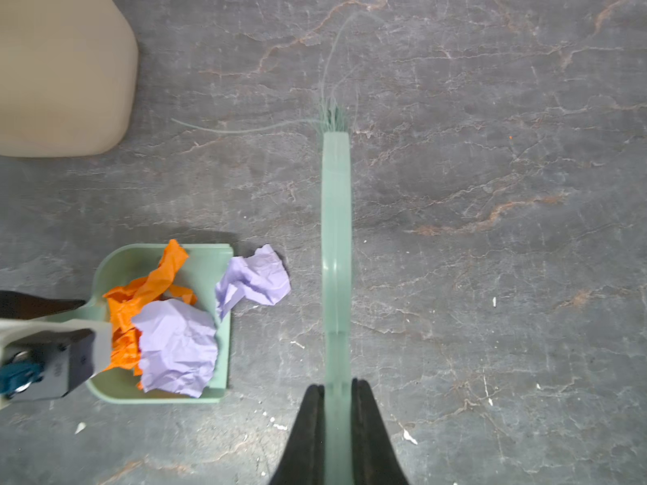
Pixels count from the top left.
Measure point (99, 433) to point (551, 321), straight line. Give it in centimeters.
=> Roughly 46.7 centimeters
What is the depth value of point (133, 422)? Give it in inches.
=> Roughly 11.2 inches
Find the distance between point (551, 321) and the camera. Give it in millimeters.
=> Roughly 261 millimeters
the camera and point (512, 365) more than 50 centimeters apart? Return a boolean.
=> False
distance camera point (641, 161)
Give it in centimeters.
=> Roughly 27.9 centimeters
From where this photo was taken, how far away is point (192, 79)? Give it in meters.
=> Roughly 0.348 meters
